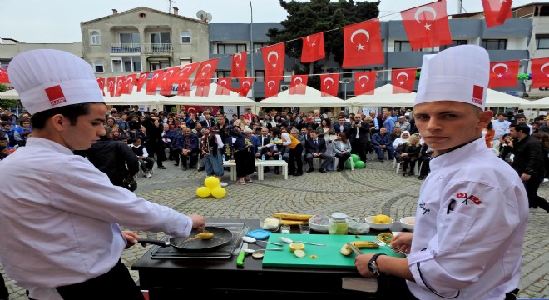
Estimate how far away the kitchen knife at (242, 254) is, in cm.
208.2
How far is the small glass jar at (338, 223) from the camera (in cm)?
250.8
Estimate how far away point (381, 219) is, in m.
2.705
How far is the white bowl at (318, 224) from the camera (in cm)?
265.0
